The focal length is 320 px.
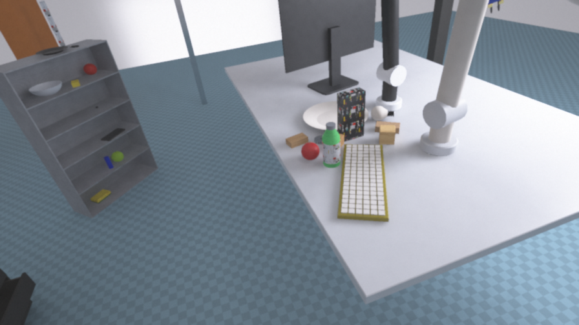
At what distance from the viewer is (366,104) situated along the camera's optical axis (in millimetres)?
1397

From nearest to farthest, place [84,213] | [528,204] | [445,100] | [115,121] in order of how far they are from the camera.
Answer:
1. [528,204]
2. [445,100]
3. [84,213]
4. [115,121]

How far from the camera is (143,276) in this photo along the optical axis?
1.652 meters

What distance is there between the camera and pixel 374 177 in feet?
3.113

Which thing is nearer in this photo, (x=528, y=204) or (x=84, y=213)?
(x=528, y=204)

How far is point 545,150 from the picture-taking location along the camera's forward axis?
100.6cm

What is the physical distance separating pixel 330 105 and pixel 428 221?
2.386 feet

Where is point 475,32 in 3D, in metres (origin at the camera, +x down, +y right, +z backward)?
(-0.336, 0.480, -0.827)

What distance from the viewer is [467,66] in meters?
0.884

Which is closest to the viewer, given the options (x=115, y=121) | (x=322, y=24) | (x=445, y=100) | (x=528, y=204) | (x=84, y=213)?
(x=528, y=204)

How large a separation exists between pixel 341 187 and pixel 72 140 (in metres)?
1.922

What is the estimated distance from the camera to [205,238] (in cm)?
182.7

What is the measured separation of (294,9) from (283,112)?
42.6cm

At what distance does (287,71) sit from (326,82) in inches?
10.91

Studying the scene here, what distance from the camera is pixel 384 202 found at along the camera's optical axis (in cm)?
86.3

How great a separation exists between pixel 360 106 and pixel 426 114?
217 mm

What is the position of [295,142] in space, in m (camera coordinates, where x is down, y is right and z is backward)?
(-0.073, 0.022, -1.153)

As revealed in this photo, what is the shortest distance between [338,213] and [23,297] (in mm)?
1510

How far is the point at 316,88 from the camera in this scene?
1.576m

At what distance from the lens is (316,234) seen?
1.775 m

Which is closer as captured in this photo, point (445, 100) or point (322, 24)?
point (445, 100)

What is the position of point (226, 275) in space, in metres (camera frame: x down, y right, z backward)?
(0.570, -0.316, -1.607)
